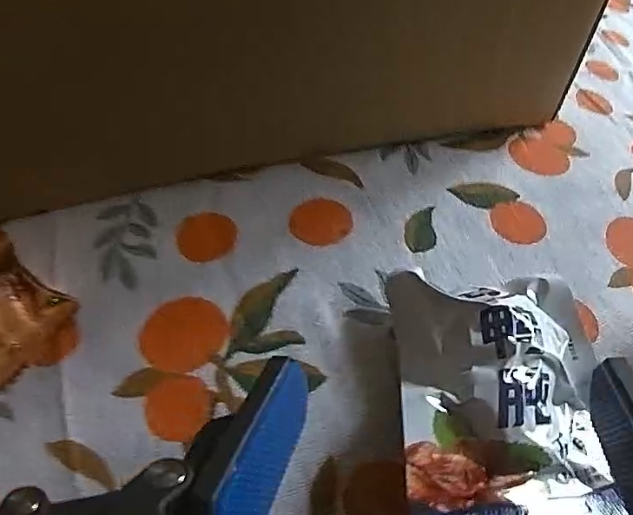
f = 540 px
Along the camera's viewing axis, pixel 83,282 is 16.0 centimeters out.
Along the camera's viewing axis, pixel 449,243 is 17.3 centimeters out.
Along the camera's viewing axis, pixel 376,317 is 15.6 centimeters out.
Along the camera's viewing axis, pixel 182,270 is 16.4 centimeters out.
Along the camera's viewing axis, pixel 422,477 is 11.2 centimeters out.
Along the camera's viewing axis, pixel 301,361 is 14.7 centimeters out.
